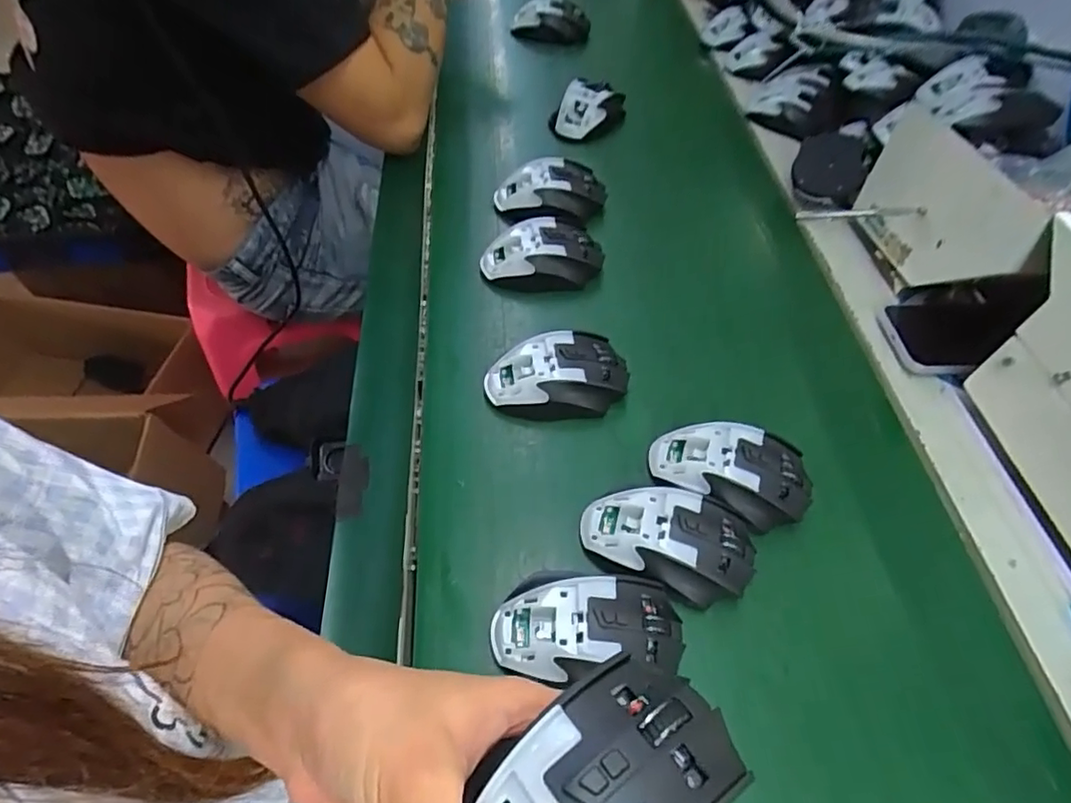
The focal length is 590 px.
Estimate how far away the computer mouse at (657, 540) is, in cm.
39.7
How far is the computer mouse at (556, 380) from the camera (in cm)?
47.8
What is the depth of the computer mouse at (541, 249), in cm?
56.6
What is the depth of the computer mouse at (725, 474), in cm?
43.0
